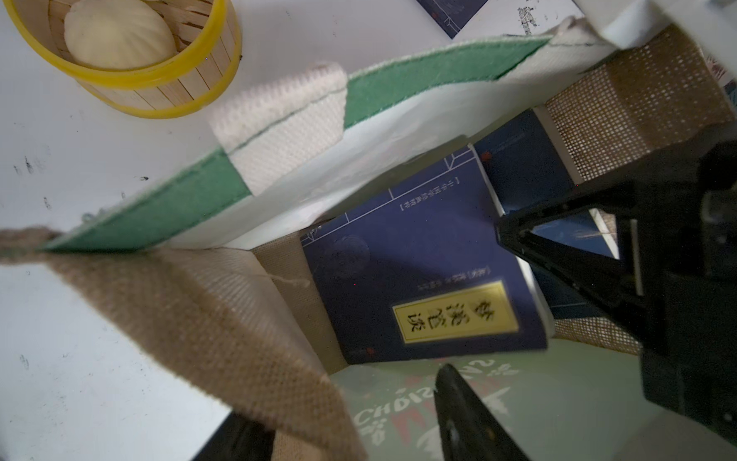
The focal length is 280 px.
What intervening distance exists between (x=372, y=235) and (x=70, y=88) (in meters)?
0.325

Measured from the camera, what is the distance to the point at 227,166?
0.072m

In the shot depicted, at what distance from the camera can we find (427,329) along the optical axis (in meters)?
0.238

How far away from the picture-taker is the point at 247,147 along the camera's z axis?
0.071 meters

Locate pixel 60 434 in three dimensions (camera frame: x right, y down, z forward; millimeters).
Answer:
(-271, 168, 241)

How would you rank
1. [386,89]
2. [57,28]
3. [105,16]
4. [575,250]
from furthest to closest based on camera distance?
1. [57,28]
2. [105,16]
3. [575,250]
4. [386,89]

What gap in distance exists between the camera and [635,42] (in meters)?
0.110

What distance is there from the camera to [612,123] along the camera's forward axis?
0.544 feet

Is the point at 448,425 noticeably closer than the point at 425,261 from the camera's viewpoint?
Yes

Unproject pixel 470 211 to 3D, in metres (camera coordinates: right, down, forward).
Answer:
(0.071, -0.013, 0.199)

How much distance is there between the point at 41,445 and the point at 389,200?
1.182 ft

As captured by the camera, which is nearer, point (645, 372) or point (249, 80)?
point (645, 372)

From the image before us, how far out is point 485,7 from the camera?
0.368 m

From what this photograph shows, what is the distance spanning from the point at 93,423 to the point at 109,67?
0.951 ft

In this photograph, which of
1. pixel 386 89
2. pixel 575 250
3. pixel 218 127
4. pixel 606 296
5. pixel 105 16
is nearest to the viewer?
pixel 218 127

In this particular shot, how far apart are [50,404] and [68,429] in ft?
0.084

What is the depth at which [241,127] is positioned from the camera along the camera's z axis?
66 millimetres

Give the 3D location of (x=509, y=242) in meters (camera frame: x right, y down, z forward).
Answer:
(0.080, 0.006, 0.162)

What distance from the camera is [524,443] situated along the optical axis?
0.163 m

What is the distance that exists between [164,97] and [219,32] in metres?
0.075

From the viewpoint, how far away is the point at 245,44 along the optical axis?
0.970 feet

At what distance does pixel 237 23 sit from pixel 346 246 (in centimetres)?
25.1

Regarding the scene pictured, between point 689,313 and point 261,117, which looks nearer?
point 261,117
